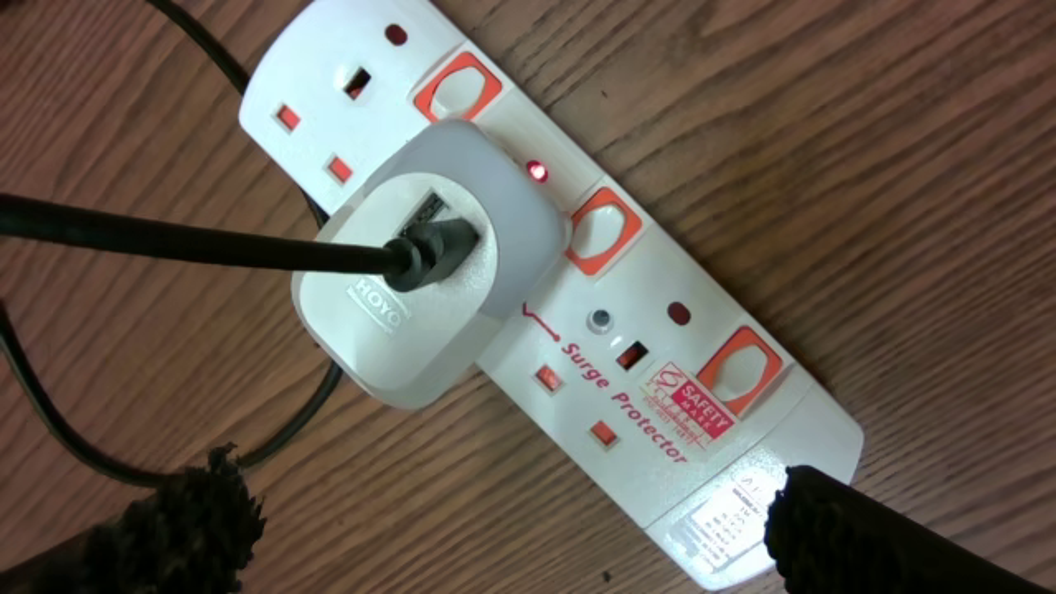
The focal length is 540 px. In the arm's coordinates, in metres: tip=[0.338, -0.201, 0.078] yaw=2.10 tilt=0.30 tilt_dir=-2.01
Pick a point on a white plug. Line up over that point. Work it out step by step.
White plug: at (405, 339)
Where the gripper would land: (560, 380)
Gap right in the image ≈ -0.032 m
Gap up in the image ≈ 0.019 m
Image right, in the arm's axes = (cos(yaw), sin(yaw)) = (cos(2.10), sin(2.10)) = (-0.505, 0.863)
Image up, in the arm's axes = (-sin(yaw), cos(yaw)) = (-0.863, -0.505)
Move = gap right * image right + gap up * image up = -0.032 * (-0.505, 0.863) + 0.019 * (-0.863, -0.505) = (0.000, -0.037) m
Goal = tip + move = (0.338, -0.201) + (0.000, -0.037) = (0.338, -0.238) m
Distance to move = sqrt(0.000^2 + (-0.037)^2) = 0.037 m
Already lined up (within 0.02 m)? 0.037 >= 0.02, so no
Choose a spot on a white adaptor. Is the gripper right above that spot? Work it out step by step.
White adaptor: at (654, 380)
Where the gripper would land: (560, 380)
Gap right in the image ≈ 0.026 m
Gap up in the image ≈ 0.002 m
Image right, in the arm's axes = (cos(yaw), sin(yaw)) = (cos(2.10), sin(2.10)) = (-0.505, 0.863)
Image up, in the arm's axes = (-sin(yaw), cos(yaw)) = (-0.863, -0.505)
Move = gap right * image right + gap up * image up = 0.026 * (-0.505, 0.863) + 0.002 * (-0.863, -0.505) = (-0.015, 0.021) m
Goal = tip + move = (0.338, -0.201) + (-0.015, 0.021) = (0.323, -0.180) m
Distance to move = sqrt((-0.015)^2 + 0.021^2) = 0.026 m
Lined up (within 0.02 m)? 0.026 >= 0.02, so no
